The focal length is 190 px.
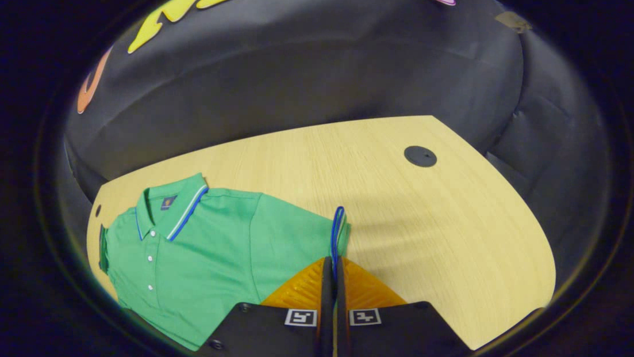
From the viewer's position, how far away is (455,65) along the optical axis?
0.806 feet

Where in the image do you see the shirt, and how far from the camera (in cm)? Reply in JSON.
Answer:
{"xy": [204, 249], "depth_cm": 16.2}

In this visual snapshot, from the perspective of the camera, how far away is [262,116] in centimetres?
32.4

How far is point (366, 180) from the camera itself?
0.749 ft

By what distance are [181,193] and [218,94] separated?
0.202m

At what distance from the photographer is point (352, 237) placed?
0.561 feet

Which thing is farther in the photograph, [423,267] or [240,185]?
[240,185]

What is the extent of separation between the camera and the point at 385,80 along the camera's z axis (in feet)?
0.956

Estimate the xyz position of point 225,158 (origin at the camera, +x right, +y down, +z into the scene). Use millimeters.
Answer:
(-163, -40, 299)

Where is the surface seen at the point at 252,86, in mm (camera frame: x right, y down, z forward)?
(-115, -180, 270)

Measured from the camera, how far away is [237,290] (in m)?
0.129

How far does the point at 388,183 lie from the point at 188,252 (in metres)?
0.263

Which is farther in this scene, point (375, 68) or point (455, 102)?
point (455, 102)

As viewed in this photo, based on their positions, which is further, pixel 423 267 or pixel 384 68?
pixel 384 68

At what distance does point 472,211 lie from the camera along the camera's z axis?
0.167m

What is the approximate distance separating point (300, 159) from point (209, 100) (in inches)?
8.67

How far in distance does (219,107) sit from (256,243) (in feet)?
0.917

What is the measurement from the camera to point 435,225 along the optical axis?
165 mm
